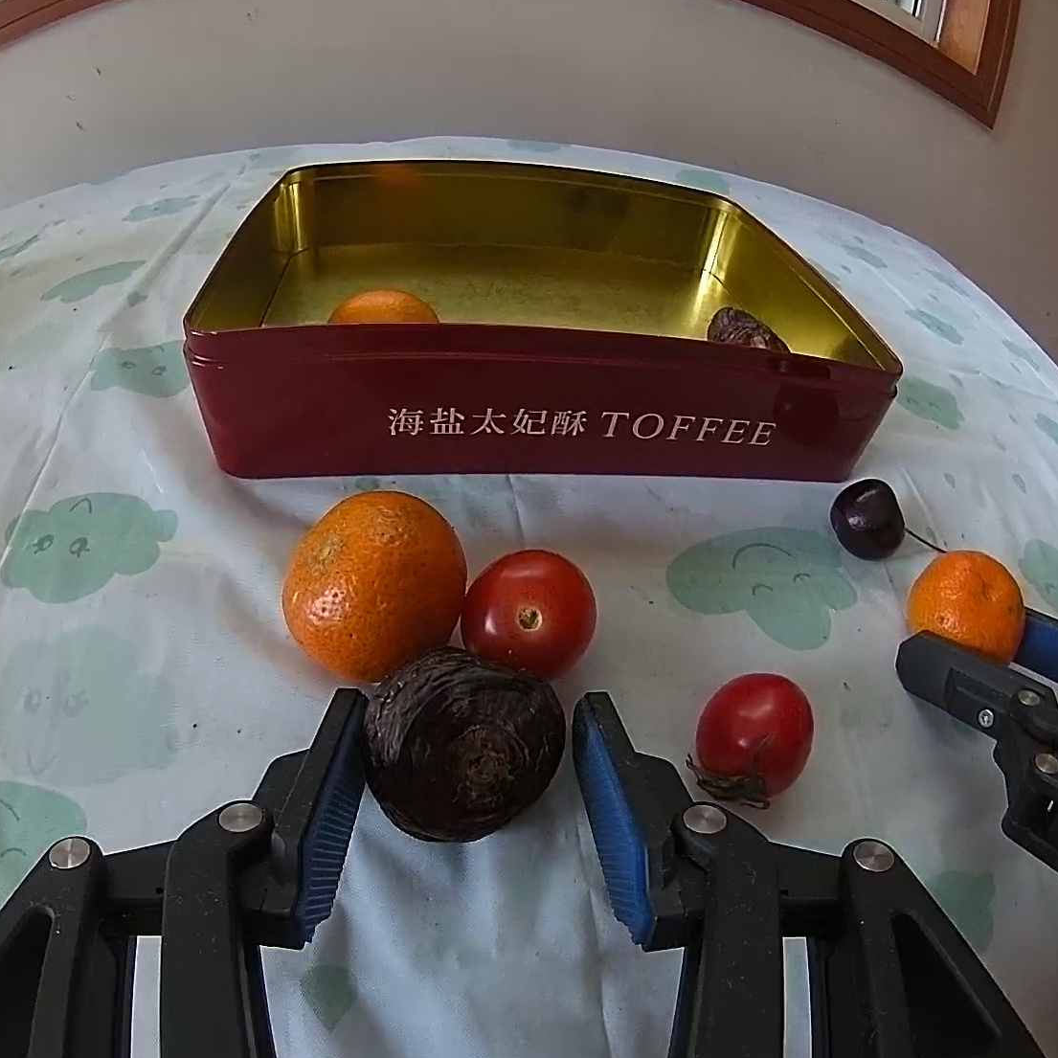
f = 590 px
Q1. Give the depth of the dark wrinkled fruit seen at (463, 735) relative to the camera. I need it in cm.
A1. The dark wrinkled fruit seen at (463, 735) sits about 10.1 centimetres away.

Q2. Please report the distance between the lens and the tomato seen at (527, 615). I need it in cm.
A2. The depth is 11.9 centimetres.

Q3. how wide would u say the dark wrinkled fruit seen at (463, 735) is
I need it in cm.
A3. Close to 3.7 centimetres.

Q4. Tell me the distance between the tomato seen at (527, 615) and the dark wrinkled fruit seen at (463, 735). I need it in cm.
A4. Roughly 3.0 centimetres.

